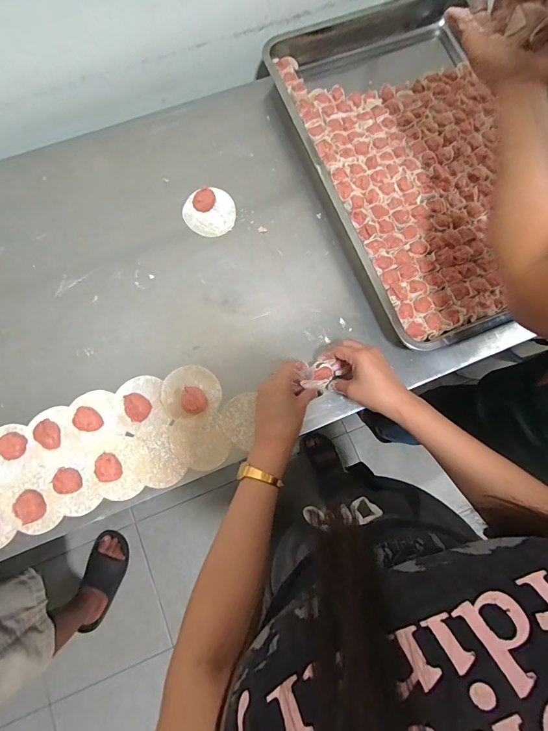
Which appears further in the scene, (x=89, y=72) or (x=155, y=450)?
(x=89, y=72)

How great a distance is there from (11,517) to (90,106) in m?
0.661

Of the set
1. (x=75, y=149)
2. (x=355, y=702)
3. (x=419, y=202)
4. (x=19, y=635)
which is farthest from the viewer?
(x=19, y=635)

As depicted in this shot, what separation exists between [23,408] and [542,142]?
722 millimetres

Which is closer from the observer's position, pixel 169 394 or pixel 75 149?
pixel 169 394

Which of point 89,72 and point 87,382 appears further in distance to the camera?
point 89,72

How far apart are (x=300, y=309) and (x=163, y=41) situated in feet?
1.643

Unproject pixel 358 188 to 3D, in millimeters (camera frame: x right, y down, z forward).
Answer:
(133, -278, 572)

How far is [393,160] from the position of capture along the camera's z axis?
0.585 m

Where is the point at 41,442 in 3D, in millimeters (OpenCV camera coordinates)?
(-318, 105, 498)

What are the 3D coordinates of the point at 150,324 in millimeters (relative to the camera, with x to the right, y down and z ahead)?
(-187, -62, 548)

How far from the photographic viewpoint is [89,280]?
57.0 cm

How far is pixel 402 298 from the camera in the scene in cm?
53.2

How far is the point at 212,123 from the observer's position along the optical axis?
635 mm

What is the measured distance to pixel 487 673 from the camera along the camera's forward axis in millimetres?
155

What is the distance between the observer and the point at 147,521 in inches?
47.66

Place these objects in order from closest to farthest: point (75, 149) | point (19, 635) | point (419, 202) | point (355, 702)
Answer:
1. point (355, 702)
2. point (419, 202)
3. point (75, 149)
4. point (19, 635)

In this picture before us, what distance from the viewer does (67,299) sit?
56.4 centimetres

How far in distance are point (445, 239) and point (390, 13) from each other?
479 mm

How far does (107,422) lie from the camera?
1.675 ft

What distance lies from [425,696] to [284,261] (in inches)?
20.72

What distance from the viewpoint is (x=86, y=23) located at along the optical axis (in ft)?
1.805

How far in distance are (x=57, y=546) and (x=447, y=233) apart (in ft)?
4.540
